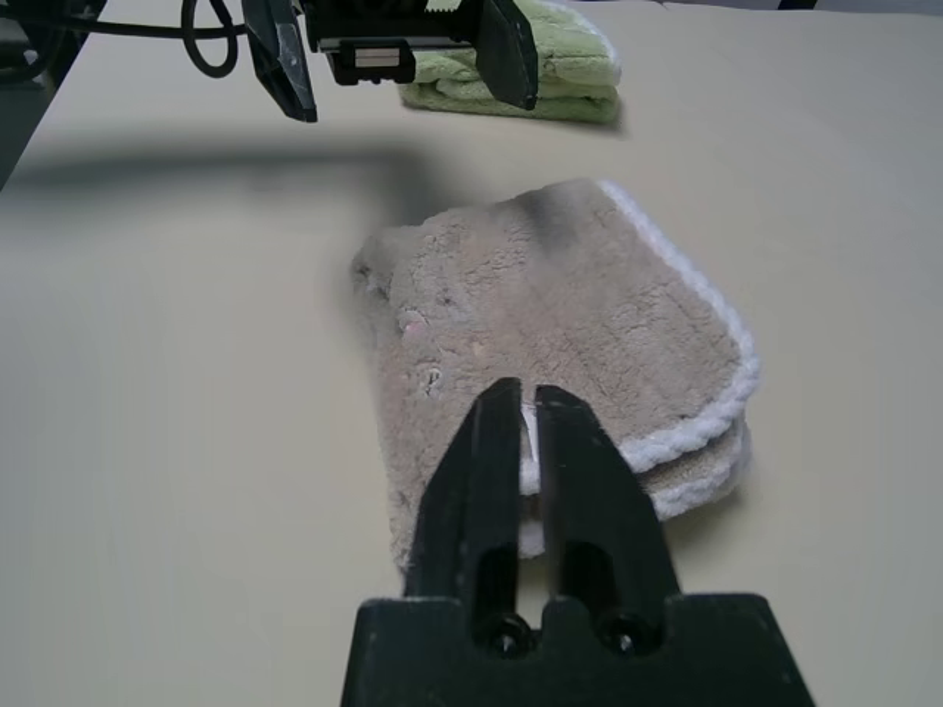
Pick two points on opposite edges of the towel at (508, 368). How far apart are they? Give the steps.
Real size ≈ 13.4 cm
Opposite edges: (376, 391), (744, 328)
Apparent size = √((744 - 376)² + (391 - 328)²) = 373 px
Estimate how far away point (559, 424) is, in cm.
10.3
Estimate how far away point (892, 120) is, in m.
0.527
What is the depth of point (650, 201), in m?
0.365
